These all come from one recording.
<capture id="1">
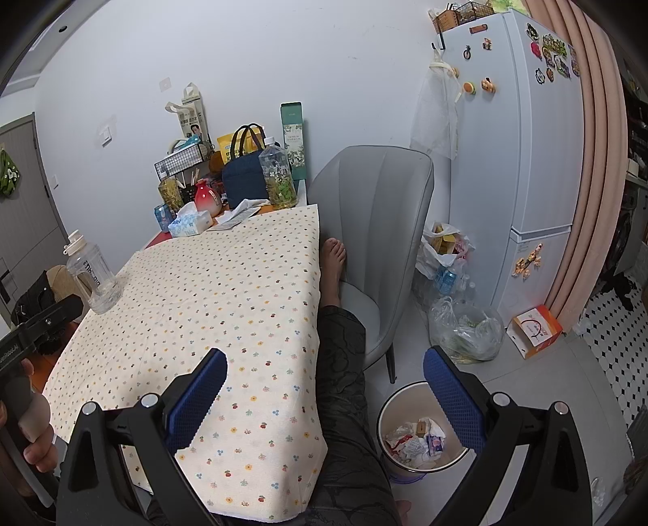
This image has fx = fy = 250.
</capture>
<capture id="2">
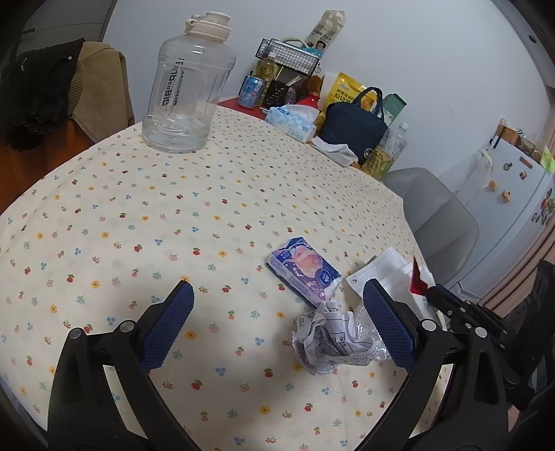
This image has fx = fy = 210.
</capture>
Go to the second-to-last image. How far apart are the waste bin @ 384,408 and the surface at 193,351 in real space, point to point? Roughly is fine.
Around 44 cm.
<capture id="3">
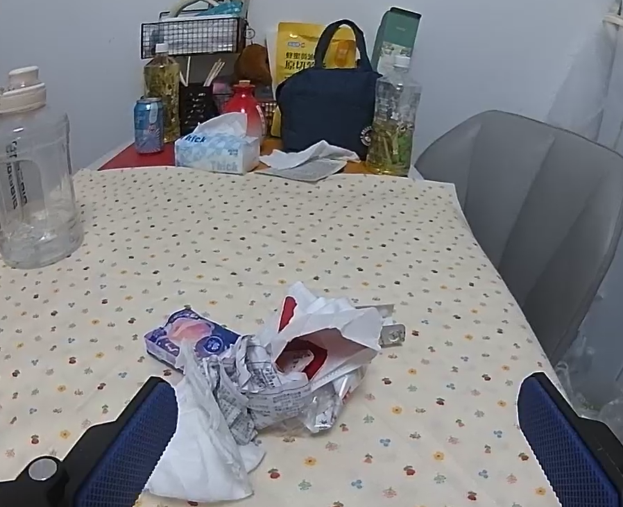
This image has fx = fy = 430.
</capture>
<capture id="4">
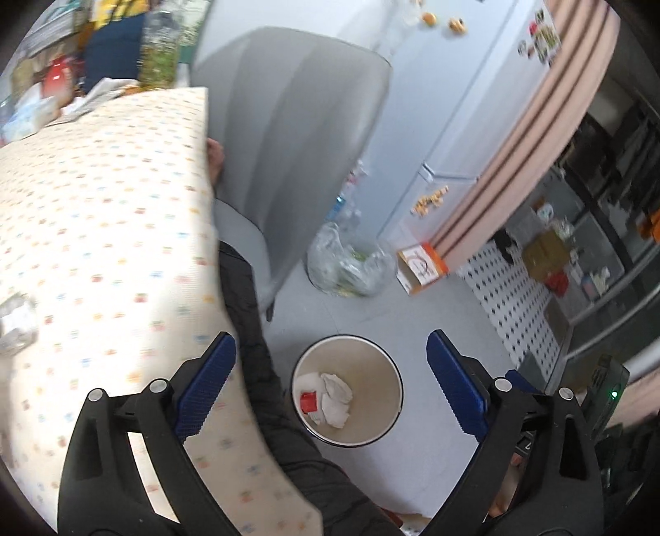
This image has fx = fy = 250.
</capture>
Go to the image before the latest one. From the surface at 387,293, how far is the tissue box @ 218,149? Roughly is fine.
Somewhere around 43 cm.
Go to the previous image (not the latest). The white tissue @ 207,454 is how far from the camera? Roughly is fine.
23 cm or so.
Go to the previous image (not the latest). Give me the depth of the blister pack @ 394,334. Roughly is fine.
36 cm.
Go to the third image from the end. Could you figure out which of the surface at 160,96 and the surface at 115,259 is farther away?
Farther: the surface at 160,96
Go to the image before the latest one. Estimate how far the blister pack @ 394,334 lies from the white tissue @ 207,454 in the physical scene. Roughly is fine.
About 20 cm, straight-line.
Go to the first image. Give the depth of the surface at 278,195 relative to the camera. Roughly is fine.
Its depth is about 74 cm.
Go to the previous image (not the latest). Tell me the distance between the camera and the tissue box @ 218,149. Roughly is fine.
72 cm or so.
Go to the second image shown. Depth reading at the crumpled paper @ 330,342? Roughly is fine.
Close to 13 cm.
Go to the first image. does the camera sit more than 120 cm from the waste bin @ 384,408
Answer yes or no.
No
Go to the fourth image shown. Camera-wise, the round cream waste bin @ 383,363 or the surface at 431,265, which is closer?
The round cream waste bin @ 383,363 is nearer.
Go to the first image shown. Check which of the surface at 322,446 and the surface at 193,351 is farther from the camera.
Farther: the surface at 193,351
